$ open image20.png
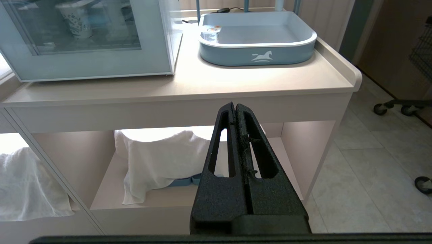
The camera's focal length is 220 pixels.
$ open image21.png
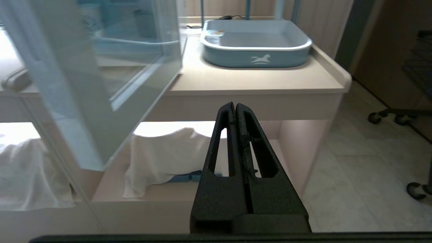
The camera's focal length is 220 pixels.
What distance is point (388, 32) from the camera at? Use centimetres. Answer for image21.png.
196.0 centimetres

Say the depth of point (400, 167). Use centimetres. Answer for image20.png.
143.0 centimetres

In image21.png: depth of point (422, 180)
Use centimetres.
145.0 centimetres

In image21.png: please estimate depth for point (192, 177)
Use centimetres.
90.8 centimetres

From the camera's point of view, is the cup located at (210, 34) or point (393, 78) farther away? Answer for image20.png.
Point (393, 78)

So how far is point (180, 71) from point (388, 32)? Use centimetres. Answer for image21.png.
223.1 centimetres

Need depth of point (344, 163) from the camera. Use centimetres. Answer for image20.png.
145.6 centimetres

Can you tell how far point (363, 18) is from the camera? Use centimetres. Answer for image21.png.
209.2 centimetres

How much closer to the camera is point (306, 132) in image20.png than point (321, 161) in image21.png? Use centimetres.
74.7 centimetres

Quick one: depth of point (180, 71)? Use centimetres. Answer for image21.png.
61.4 centimetres

